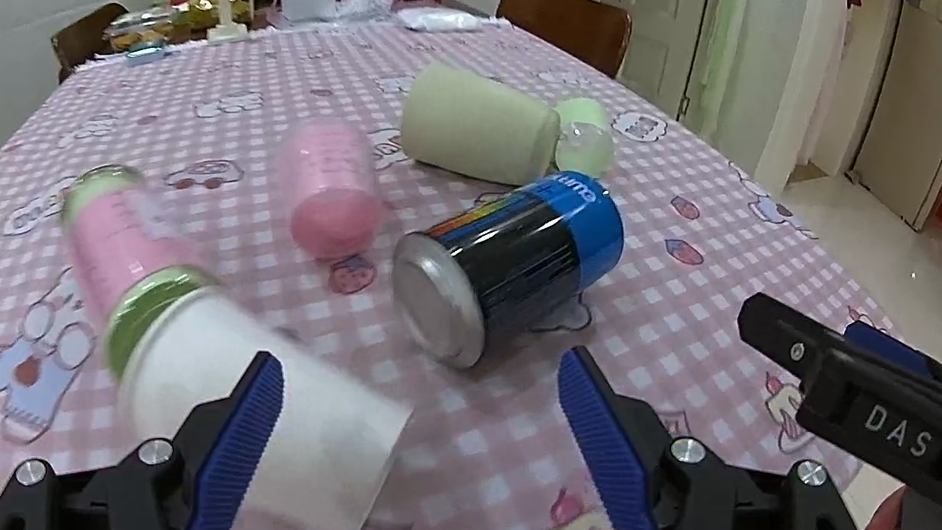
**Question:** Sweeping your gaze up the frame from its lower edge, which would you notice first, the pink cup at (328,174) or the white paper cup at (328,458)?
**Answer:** The white paper cup.

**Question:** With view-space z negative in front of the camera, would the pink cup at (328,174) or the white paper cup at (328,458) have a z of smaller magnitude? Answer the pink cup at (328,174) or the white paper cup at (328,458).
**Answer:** The white paper cup.

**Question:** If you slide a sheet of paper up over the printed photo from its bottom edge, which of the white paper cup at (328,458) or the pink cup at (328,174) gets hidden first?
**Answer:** The white paper cup.

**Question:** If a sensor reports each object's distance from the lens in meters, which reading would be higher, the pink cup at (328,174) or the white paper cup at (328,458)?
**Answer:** The pink cup.

